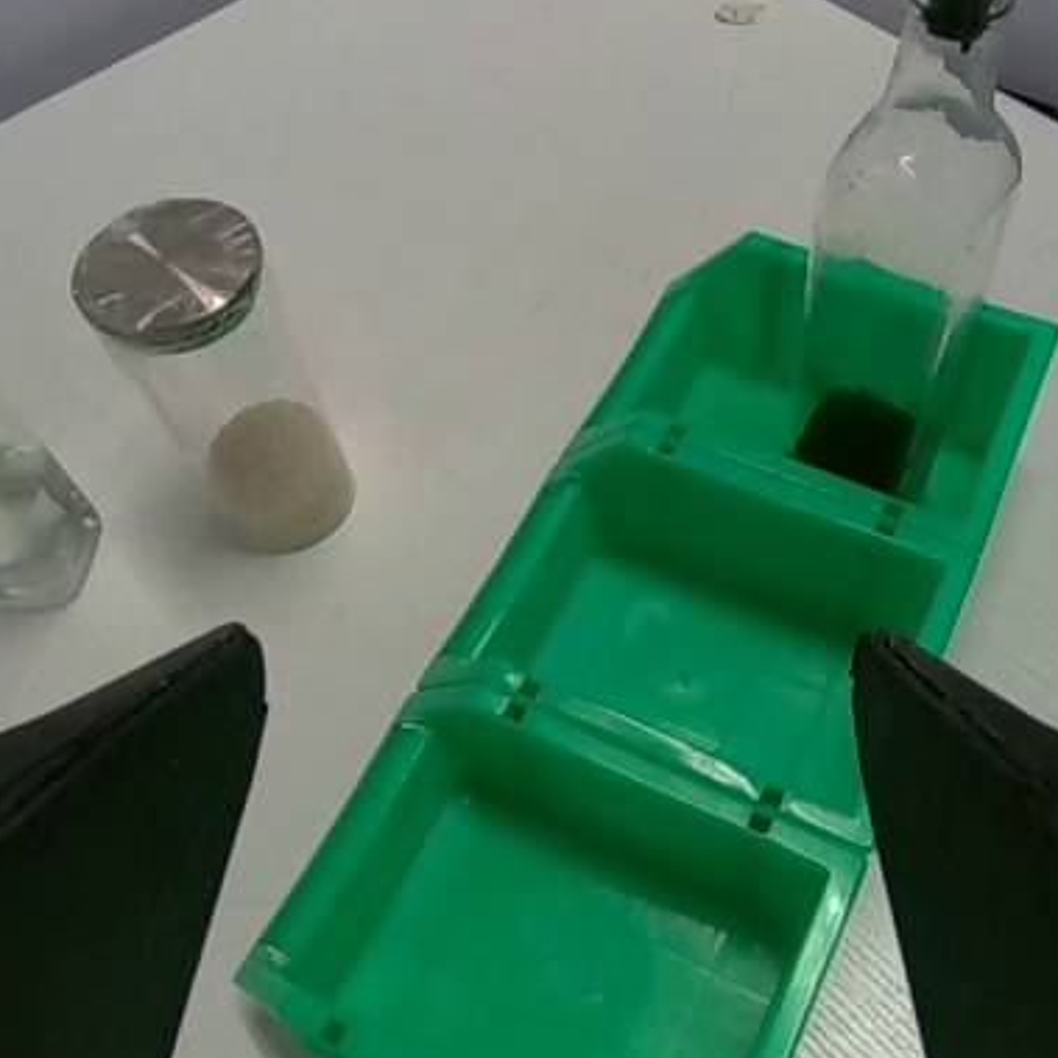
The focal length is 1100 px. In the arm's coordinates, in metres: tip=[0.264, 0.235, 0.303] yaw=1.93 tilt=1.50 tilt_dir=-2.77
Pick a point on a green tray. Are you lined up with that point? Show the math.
Green tray: pixel (562, 925)
Going straight down, the gripper lands at: (630, 1046)
Offset right in the picture ≈ -0.026 m
Offset up in the picture ≈ 0.042 m
Picture right, in the arm's axes = (cos(yaw), sin(yaw)) = (cos(1.93), sin(1.93)) = (-0.352, 0.936)
Picture up, in the arm's axes = (-sin(yaw), cos(yaw)) = (-0.936, -0.352)
Move = offset right * picture right + offset up * picture up = -0.026 * (-0.352, 0.936) + 0.042 * (-0.936, -0.352) = (-0.030, -0.039) m
Target = tip + move = (0.264, 0.235) + (-0.030, -0.039) = (0.234, 0.196) m
Length of the move = sqrt((-0.030)^2 + (-0.039)^2) = 0.049 m
Lined up (within 0.02 m)? 0.049 >= 0.02, so no
